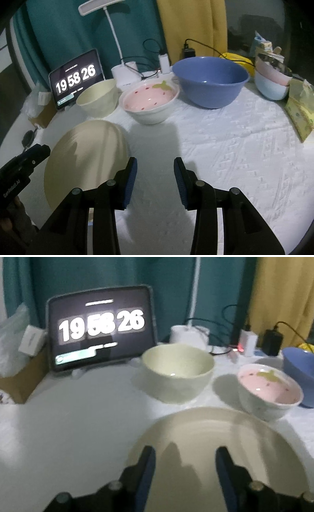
Depth reading at the cream bowl at (x=177, y=371)?
=> 351 millimeters.
What's the camera depth reading for the tablet clock at (x=101, y=326)?
=> 378 millimeters.
What's the distance from my viewpoint to the large cream plate at (x=190, y=496)?
=> 163 millimeters.
how far is it the large cream plate at (x=190, y=496) to point (x=55, y=417)
=> 238 millimeters.
Is it point (x=263, y=465) or point (x=47, y=437) that's closer to the camera?
=> Point (x=263, y=465).
What depth does the camera see the pink strawberry bowl at (x=269, y=394) at?
=> 298 millimeters.
